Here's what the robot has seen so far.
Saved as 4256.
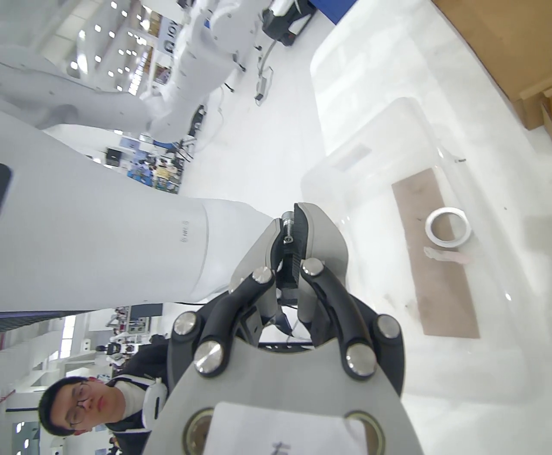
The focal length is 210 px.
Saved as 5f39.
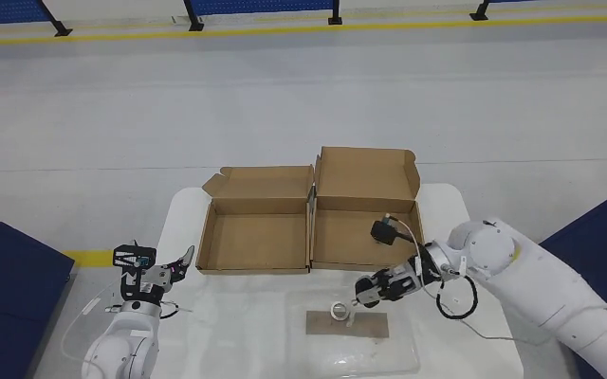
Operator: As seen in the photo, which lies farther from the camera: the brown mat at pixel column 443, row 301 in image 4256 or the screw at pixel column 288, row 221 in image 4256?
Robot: the brown mat
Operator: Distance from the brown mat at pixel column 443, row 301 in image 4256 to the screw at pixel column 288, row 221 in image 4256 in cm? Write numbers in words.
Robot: twenty-five centimetres
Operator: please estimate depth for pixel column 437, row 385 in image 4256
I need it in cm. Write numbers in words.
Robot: twenty-four centimetres
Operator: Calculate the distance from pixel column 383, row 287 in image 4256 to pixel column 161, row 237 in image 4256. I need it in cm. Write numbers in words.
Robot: thirty-five centimetres
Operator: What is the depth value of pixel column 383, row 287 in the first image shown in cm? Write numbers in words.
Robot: thirty-one centimetres
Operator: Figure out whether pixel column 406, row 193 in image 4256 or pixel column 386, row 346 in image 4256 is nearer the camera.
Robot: pixel column 386, row 346 in image 4256
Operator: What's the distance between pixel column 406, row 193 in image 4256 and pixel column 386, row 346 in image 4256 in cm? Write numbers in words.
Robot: twenty-nine centimetres
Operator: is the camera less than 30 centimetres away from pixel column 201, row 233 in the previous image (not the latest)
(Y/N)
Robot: N
